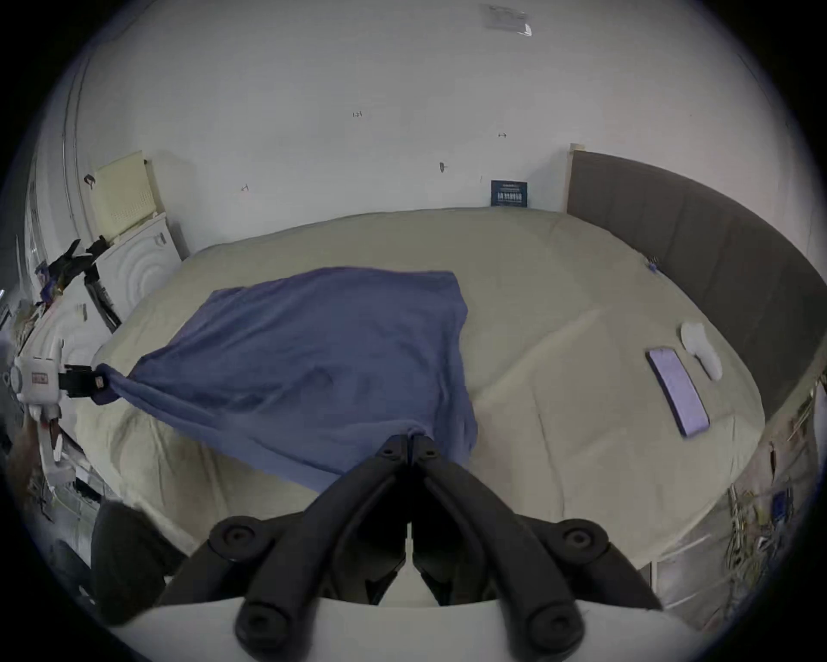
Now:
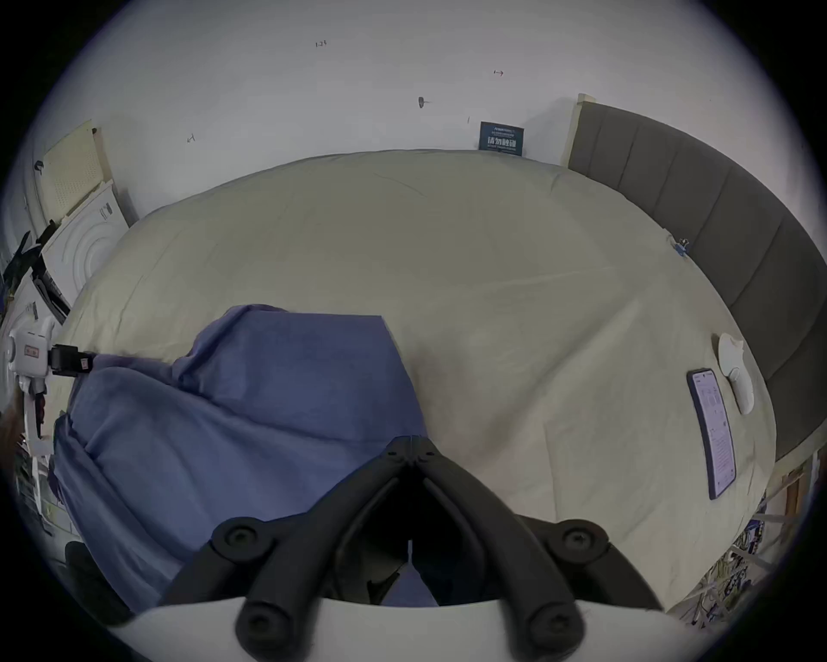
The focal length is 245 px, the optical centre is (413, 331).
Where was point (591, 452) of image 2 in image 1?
[559, 388]
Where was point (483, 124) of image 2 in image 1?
[493, 182]
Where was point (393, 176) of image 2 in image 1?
[426, 235]
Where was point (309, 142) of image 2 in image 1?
[351, 201]
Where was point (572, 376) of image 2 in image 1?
[545, 350]
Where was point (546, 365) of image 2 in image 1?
[528, 345]
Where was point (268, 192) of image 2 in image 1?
[329, 244]
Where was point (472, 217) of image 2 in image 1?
[484, 265]
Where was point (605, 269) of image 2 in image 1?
[577, 291]
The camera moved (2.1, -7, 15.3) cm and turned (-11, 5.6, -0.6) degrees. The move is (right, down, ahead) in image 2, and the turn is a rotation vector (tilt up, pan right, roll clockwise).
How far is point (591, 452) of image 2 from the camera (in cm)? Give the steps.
Match in image 1: (559, 388)
Lens distortion: too large to triangulate
Depth by eye ≈ 13.5 cm
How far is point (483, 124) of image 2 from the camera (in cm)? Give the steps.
Match in image 1: (493, 182)
Lens distortion: too large to triangulate
Depth by eye ≈ 66.1 cm
